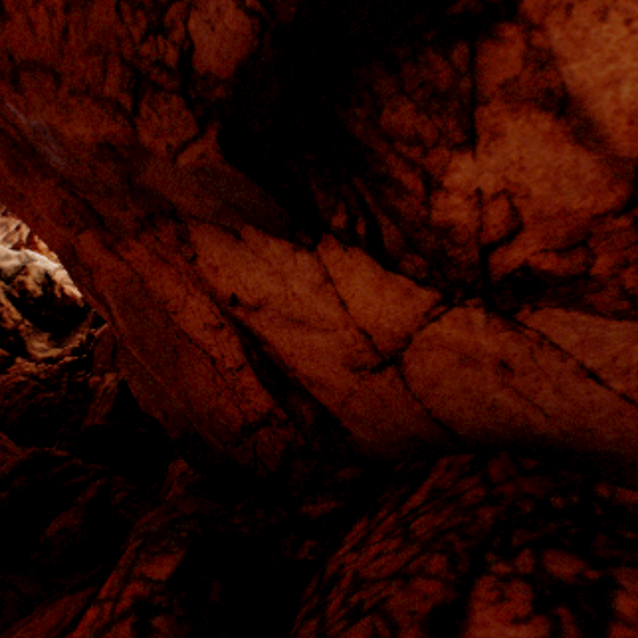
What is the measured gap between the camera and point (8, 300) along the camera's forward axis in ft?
122

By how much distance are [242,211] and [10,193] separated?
4473 mm

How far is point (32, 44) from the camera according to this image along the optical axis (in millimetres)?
6674

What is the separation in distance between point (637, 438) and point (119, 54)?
20.2 ft

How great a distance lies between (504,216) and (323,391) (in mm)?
3669

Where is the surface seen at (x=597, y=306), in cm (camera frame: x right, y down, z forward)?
(233, -11, 563)

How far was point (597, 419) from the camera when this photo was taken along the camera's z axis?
19.9ft

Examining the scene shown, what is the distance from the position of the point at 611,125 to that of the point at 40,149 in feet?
22.1

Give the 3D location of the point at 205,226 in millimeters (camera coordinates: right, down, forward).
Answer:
(-1446, -1153, 7798)

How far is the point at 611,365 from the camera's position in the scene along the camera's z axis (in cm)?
584

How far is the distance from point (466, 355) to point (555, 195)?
1933 mm

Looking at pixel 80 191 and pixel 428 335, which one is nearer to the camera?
pixel 428 335

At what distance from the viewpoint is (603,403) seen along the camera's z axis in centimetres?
600

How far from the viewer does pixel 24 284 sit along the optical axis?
37.7m

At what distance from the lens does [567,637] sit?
3787 millimetres

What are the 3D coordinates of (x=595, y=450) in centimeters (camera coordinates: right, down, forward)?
(257, 124, 628)

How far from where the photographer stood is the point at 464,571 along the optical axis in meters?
4.42

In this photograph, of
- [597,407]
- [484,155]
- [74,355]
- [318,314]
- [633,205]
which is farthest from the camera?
[74,355]

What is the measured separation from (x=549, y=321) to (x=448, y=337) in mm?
1006

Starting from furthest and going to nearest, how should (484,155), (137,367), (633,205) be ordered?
1. (137,367)
2. (484,155)
3. (633,205)

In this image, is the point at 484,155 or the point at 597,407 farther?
the point at 597,407

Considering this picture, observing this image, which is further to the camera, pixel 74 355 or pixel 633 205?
pixel 74 355

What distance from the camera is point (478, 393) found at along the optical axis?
6683 millimetres
